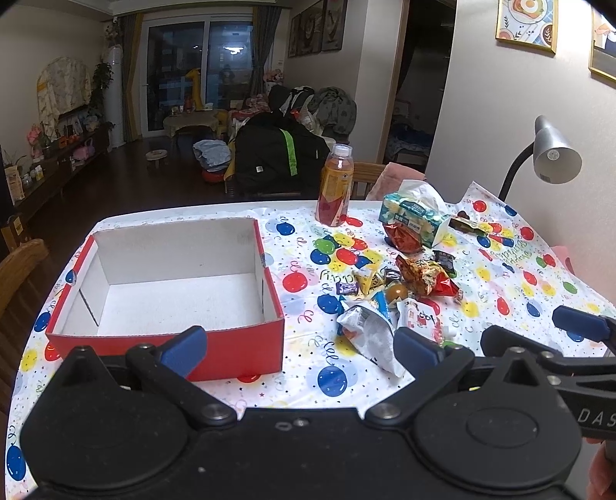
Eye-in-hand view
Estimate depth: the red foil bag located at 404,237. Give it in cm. Roughly 58.3 centimeters
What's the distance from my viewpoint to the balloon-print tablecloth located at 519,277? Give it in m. Roughly 0.555 meters
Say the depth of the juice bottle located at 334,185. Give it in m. Roughly 0.599 meters
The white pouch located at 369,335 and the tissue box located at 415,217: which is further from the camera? The tissue box
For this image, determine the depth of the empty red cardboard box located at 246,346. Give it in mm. Roughly 293 millimeters
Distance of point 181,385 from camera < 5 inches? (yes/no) Yes
